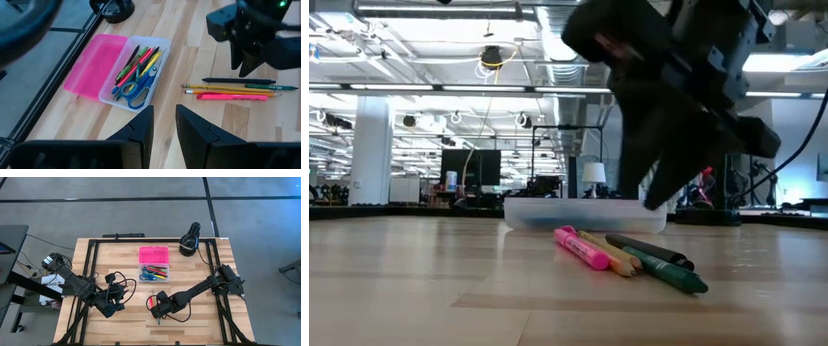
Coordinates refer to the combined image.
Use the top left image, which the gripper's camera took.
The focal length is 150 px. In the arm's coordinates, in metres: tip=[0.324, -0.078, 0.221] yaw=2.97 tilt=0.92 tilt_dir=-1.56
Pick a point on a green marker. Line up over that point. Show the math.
Green marker: pixel (272, 86)
Going straight down, the gripper lands at: (184, 155)
Gap right in the picture ≈ 0.195 m
Gap up in the picture ≈ 0.120 m
Picture right, in the arm's axes = (cos(yaw), sin(yaw)) = (cos(2.97), sin(2.97)) = (-0.985, 0.171)
Picture up, in the arm's axes = (-sin(yaw), cos(yaw)) = (-0.171, -0.985)
Move = gap right × picture right + gap up × picture up = 0.195 × (-0.985, 0.171) + 0.120 × (-0.171, -0.985) = (-0.213, -0.085) m
Goal = tip + move = (0.324, -0.078) + (-0.213, -0.085) = (0.111, -0.163) m
Distance to move = √((-0.213)² + (-0.085)²) = 0.229 m
Already lined up (within 0.02 m)? 0.229 ≥ 0.02, so no
